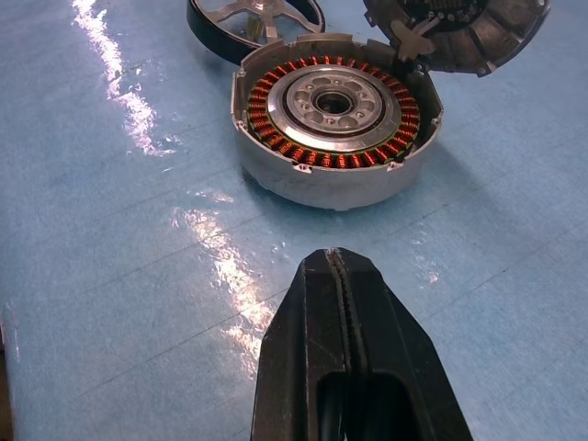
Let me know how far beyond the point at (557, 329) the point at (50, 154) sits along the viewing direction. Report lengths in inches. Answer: 1.7 inches
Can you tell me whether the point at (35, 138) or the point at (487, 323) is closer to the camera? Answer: the point at (487, 323)
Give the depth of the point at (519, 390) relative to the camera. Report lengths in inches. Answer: 5.1 inches
